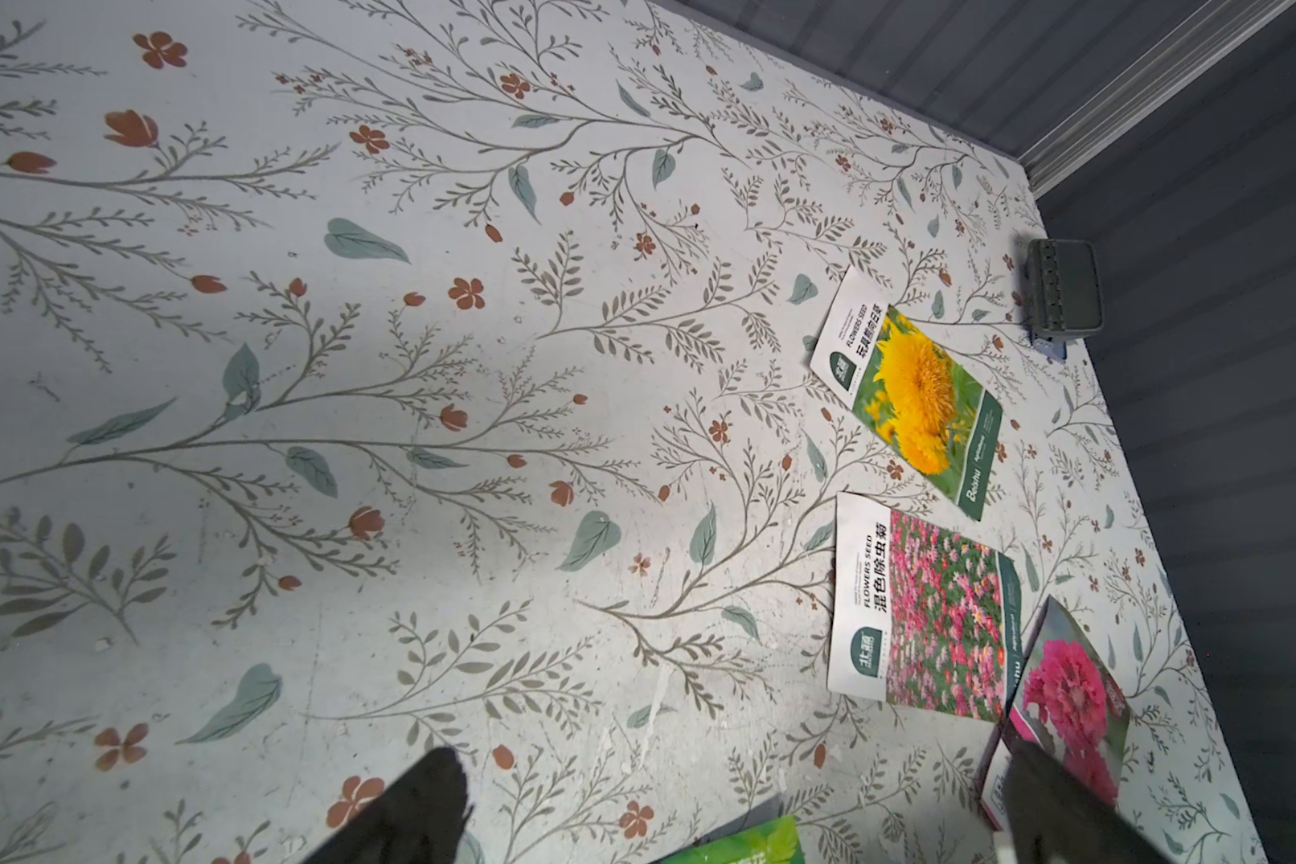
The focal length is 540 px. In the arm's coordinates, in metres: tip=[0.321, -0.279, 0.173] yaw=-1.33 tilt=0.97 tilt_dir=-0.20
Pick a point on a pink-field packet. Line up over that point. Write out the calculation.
Pink-field packet: at (925, 613)
Going straight down, the gripper lands at: (525, 729)
Gap right in the picture ≈ 0.239 m
Gap up in the picture ≈ 0.057 m
Picture right, in the arm's axes = (cos(yaw), sin(yaw)) = (cos(-1.33), sin(-1.33)) = (0.238, -0.971)
Picture up, in the arm's axes = (-sin(yaw), cos(yaw)) = (0.971, 0.238)
Move = gap right × picture right + gap up × picture up = 0.239 × (0.238, -0.971) + 0.057 × (0.971, 0.238) = (0.112, -0.219) m
New position = tip + move = (0.321, -0.279) + (0.112, -0.219) = (0.433, -0.498) m
Distance to move = √(0.112² + (-0.219)²) = 0.246 m
Lined up already (within 0.02 m)? 0.246 ≥ 0.02, so no
